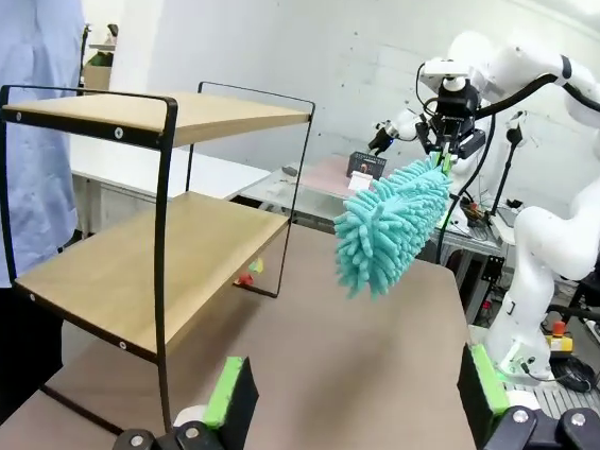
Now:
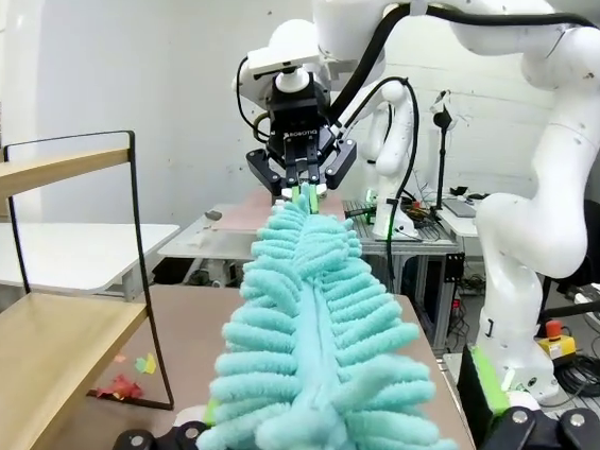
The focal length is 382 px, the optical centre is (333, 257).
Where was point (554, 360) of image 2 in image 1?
[553, 351]
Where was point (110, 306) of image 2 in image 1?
[261, 212]
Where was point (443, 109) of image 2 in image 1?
[517, 127]
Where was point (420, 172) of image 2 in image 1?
[483, 178]
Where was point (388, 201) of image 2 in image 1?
[450, 195]
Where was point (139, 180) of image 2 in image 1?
hidden
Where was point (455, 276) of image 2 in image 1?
[491, 276]
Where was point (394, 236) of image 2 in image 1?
[448, 227]
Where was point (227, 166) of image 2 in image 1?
[308, 129]
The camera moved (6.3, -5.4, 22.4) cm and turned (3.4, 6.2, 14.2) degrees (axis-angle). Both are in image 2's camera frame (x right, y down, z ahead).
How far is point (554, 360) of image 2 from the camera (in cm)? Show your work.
Match in image 1: (553, 351)
Lens distortion: too large to triangulate
Estimated depth ≈ 71.3 cm
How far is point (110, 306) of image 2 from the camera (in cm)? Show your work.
Match in image 1: (261, 212)
Lens distortion: too large to triangulate
Estimated depth ≈ 39.2 cm
